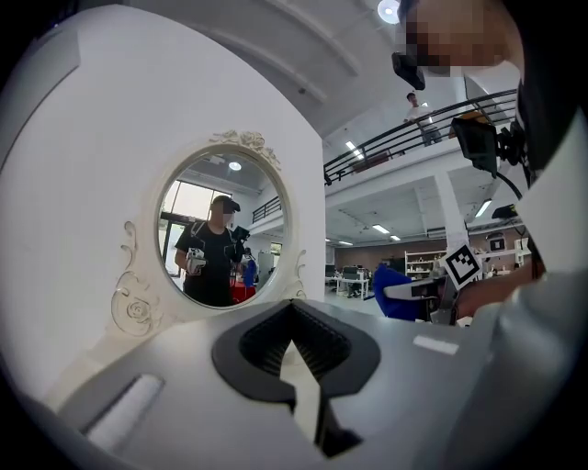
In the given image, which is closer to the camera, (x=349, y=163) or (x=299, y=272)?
(x=299, y=272)

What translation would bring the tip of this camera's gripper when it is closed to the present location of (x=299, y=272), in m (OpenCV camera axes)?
(0.029, 0.111, 0.452)

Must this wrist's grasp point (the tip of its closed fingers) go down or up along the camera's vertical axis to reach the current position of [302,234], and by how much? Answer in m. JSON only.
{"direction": "up", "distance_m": 0.045}

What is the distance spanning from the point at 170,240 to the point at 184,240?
40mm

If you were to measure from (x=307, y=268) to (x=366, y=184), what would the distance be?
8.298 ft

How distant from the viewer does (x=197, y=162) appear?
1.269 feet

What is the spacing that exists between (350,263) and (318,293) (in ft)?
17.912

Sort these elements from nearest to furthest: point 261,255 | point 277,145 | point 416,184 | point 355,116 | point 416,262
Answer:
point 261,255 < point 277,145 < point 416,184 < point 355,116 < point 416,262

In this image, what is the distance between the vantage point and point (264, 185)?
572 millimetres

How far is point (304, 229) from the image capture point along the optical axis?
24.76 inches

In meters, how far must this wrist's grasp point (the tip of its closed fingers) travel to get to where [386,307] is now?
0.226

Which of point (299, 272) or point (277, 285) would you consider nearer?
point (277, 285)

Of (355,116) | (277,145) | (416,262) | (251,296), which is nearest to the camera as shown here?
(251,296)

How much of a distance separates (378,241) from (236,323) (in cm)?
664.2

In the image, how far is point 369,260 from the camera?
5.329 meters

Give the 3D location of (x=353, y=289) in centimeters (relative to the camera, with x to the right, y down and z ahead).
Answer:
(238.4, 218.9, 484.8)

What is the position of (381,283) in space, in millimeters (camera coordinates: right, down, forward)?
(187, 104, 247)

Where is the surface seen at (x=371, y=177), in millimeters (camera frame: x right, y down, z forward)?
(1488, -1020, 2260)

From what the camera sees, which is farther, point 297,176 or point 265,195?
point 297,176

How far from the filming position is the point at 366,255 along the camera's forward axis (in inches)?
215.20

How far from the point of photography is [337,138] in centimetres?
398.1

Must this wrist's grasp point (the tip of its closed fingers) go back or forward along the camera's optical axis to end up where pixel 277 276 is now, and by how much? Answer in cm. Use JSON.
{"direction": "forward", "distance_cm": 40.0}

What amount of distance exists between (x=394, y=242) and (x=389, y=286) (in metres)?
6.616

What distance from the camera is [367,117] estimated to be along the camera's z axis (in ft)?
9.957

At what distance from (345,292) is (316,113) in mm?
6347

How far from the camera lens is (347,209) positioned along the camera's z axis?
3.491 meters

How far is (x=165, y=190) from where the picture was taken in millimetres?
308
